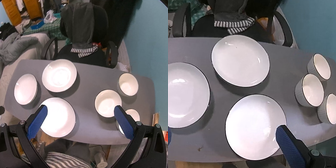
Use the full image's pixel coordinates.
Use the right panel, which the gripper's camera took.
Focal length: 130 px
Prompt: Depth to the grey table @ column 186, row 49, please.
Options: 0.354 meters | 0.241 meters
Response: 0.354 meters

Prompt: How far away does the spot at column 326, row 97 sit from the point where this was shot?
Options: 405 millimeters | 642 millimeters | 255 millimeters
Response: 405 millimeters

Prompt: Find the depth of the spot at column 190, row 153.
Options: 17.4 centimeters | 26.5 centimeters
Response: 26.5 centimeters

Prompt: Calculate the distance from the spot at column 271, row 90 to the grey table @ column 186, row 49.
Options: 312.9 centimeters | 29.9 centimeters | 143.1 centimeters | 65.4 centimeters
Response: 29.9 centimeters

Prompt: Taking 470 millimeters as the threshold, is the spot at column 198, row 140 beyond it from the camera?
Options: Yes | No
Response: No

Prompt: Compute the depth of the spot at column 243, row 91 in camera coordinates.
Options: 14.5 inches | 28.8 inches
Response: 14.5 inches

